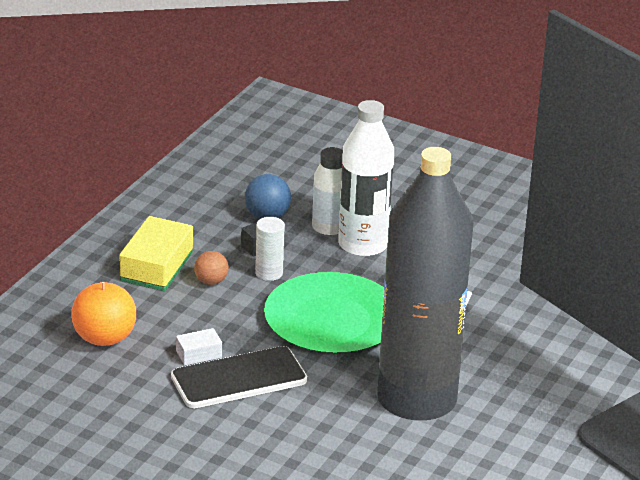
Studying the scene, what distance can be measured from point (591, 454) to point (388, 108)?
2.451 metres

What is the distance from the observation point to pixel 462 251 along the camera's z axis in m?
2.270

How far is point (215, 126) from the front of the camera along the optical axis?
2.869 metres

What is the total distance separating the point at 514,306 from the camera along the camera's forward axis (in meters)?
2.559

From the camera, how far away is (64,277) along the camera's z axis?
8.443 ft

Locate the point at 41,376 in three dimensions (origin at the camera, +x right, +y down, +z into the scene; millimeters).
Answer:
(-306, 150, 2416)

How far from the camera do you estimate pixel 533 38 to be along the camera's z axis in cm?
501.8

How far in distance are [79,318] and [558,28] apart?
0.618 meters

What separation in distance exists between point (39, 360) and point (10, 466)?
183 millimetres

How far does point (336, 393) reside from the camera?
7.909ft

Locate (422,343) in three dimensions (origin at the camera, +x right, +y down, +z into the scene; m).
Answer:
(0.108, 0.109, 2.318)

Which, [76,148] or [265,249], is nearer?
[265,249]

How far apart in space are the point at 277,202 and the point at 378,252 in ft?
0.449

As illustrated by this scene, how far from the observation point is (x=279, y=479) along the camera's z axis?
2.287m

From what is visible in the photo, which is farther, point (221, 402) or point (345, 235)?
point (345, 235)

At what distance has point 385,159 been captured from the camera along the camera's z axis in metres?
2.567
